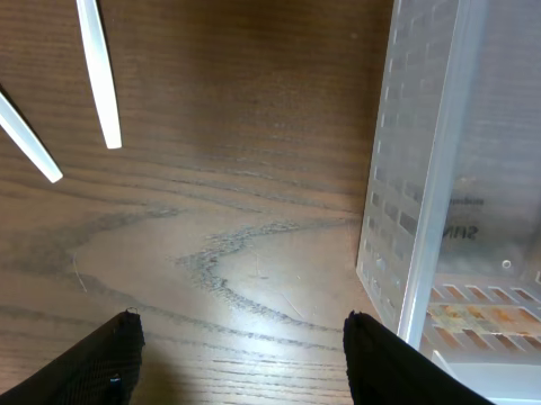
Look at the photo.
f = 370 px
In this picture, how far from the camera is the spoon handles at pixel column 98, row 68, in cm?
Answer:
18.2 cm.
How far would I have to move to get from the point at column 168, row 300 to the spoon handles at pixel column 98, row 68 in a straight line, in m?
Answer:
0.137 m.
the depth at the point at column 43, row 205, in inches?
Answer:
7.7 in.
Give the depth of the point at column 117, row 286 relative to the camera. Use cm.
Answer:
21.2 cm.
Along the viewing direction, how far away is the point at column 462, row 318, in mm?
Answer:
187 mm.
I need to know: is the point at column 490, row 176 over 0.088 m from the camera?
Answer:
Yes.
